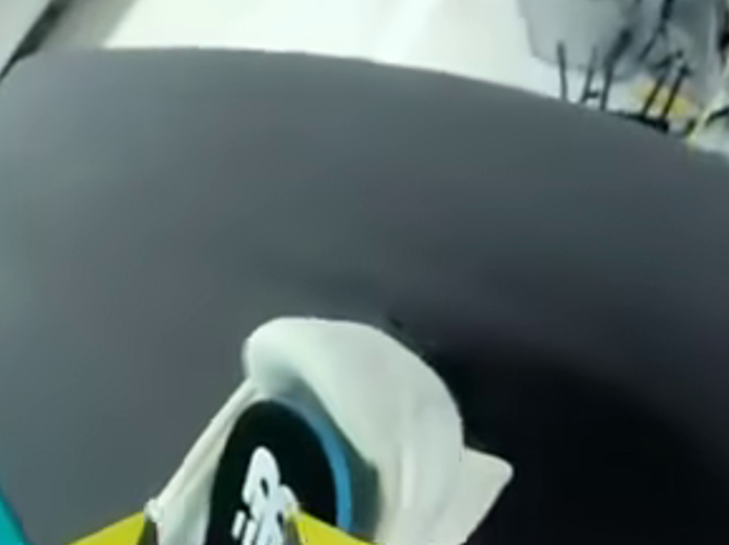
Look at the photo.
Q: What depth would a depth sensor at the camera report for the surface at [97, 233]? Give it in m. Number only.
A: 0.366
Q: What depth would a depth sensor at the camera report for the surface at [520, 187]? Give it in m. Number only.
A: 0.254
Q: What depth would a depth sensor at the camera report for the surface at [573, 99]? Give it in m. Number only.
A: 0.960
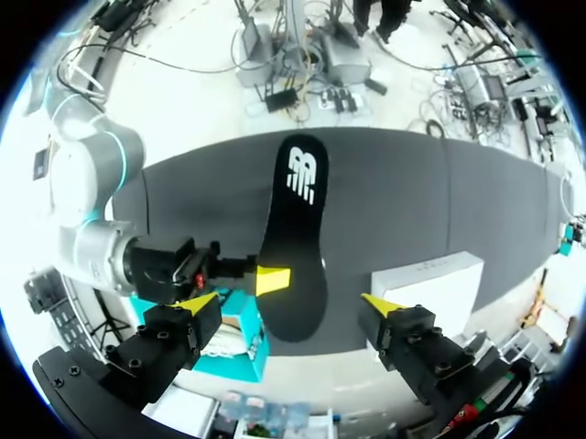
Q: What depth would a depth sensor at the camera report for the surface at [269, 274]? Give it in m. Number only.
A: 0.191
Q: What depth would a depth sensor at the camera report for the surface at [362, 289]? Give it in m. Number only.
A: 0.507
Q: What depth would a depth sensor at the camera report for the surface at [359, 137]? Give it in m. Number only.
A: 0.440
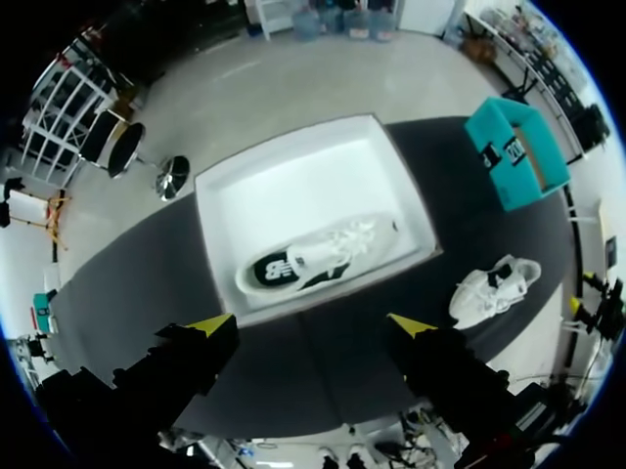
Q: What depth would a depth sensor at the camera report for the surface at [284, 232]? Give it in m. Number only.
A: 0.416
Q: What depth would a depth sensor at the camera report for the surface at [373, 204]? Give it in m. Number only.
A: 0.413
Q: What depth would a depth sensor at the camera report for the surface at [304, 63]? Give it in m. Number only.
A: 1.387
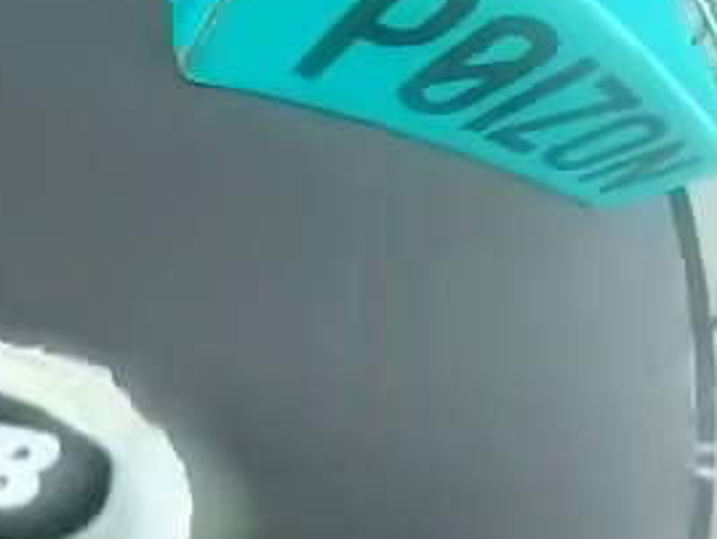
Q: What depth would a depth sensor at the camera report for the surface at [401, 206]? Give it in m. Number only.
A: 0.334
Q: What depth would a depth sensor at the camera report for the surface at [89, 142]? Give it in m. Number only.
A: 0.234
Q: What depth would a depth sensor at the camera report for the surface at [403, 84]? Give it in m. Number only.
A: 0.294
